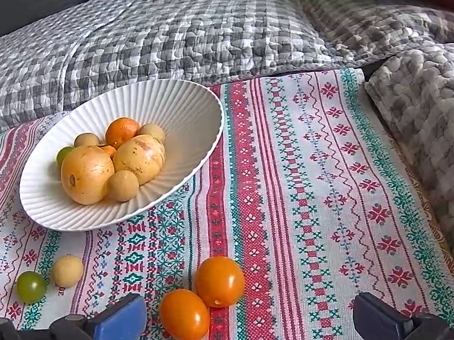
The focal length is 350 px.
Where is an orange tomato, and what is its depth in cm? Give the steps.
Pixel: (219, 279)
Edge pixels: (219, 256), (219, 307)
Size in the image = 307 - 256 = 51 px
True size ≈ 3.3 cm
Depth = focal length · true size / size in the image = 350 · 3.3 / 51 = 22.6 cm
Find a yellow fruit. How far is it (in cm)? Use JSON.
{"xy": [87, 170], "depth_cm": 25.9}
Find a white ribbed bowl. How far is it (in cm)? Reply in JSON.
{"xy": [188, 112], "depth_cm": 33.4}
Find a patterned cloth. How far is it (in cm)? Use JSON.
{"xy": [305, 192], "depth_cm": 27.1}
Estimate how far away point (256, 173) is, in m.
0.304
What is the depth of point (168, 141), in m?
0.332
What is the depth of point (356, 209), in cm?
25.9
